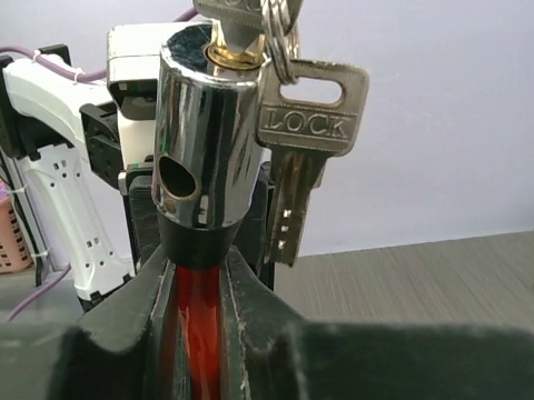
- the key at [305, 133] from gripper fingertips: 7.1 centimetres
